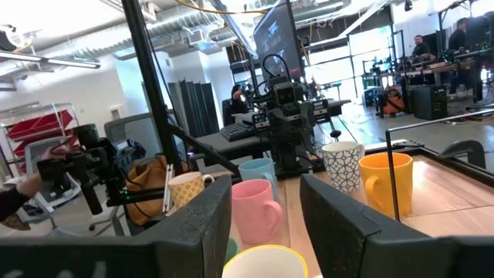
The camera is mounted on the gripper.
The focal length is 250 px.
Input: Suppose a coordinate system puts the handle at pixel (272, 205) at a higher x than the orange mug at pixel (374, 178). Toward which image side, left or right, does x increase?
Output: left
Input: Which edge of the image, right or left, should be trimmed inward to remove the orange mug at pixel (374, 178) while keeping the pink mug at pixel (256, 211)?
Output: right
